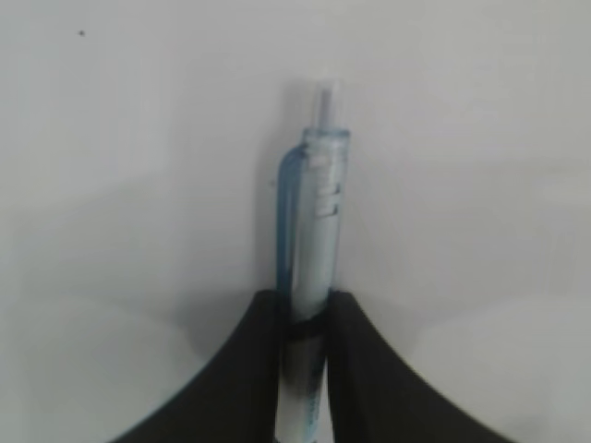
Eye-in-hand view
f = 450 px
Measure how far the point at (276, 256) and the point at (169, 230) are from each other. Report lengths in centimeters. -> 2.7 cm
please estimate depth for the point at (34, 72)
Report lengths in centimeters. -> 10.2 cm
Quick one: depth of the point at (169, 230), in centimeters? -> 11.2 cm
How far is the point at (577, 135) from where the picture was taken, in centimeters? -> 10.6 cm
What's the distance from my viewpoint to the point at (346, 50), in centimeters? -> 10.2 cm
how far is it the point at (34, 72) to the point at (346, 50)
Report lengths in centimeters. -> 7.0 cm
